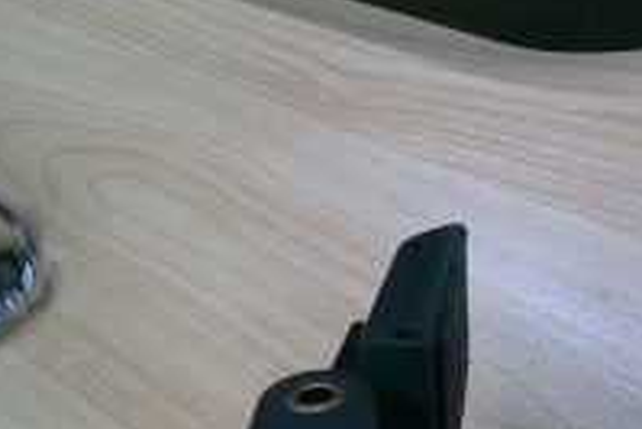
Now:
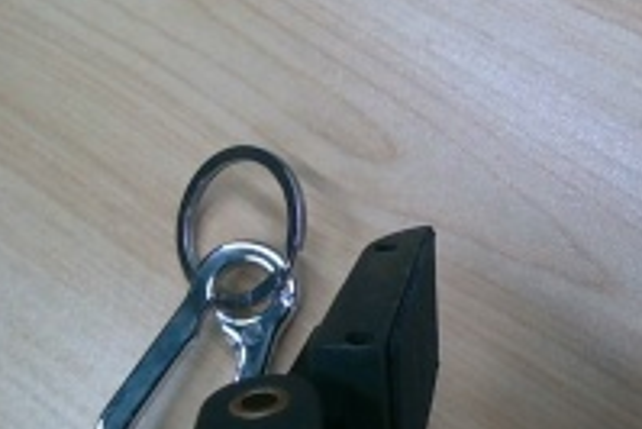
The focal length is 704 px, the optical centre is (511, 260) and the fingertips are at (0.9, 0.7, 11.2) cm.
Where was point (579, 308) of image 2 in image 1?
out of view
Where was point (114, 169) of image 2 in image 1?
[132, 362]
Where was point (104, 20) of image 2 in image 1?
[139, 239]
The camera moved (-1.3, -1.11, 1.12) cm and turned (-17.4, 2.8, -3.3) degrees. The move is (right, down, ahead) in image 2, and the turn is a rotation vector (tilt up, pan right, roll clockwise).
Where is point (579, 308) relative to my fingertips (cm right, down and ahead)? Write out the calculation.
In image 1: out of view, so can't triangulate
Estimated depth: about 12.8 cm
Right of the camera = (x - centre x) * depth / focal length = (579 - 511) * 12.8 / 704 = 1.2 cm
Down from the camera = (y - centre y) * depth / focal length = (308 - 260) * 12.8 / 704 = 0.9 cm
From the fingertips = (right, down, depth) - fingertips = (1.2, 0.9, 12.8) - (0.9, 0.7, 11.2) = (0.3, 0.2, 1.6) cm
Would the fingertips close on that exact spot? maybe
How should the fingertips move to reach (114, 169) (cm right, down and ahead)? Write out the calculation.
In image 1: (132, 362)
Lens distortion: small
Corrected for the turn = (132, 362) rotated by (17.4, -2.8, 3.3) degrees = (84, 122)
Shift in y = 122 - 169 = -47 px
Pixels from centre = 122 - 260 = -138 px
Depth = (focal length * move down - pixels from centre * move ahead) / shift = (704 * (-1.11) - (-138) * 1.12) / (-47) = (-781.44 - (-154.56)) / (-47) = -626.88 / (-47) = 13.3 cm
Right of the camera = (x - centre x) * depth / focal length = (114 - 511) * 13.3 / 704 = -7.5 cm
Down from the camera = (y - centre y) * depth / focal length = (169 - 260) * 13.3 / 704 = -1.7 cm
From the fingertips = (right, down, depth) - fingertips = (-7.5, -1.7, 13.3) - (0.9, 0.7, 11.2) = (-8.4, -2.4, 2.1) cm
Would the fingertips close on that exact spot? no
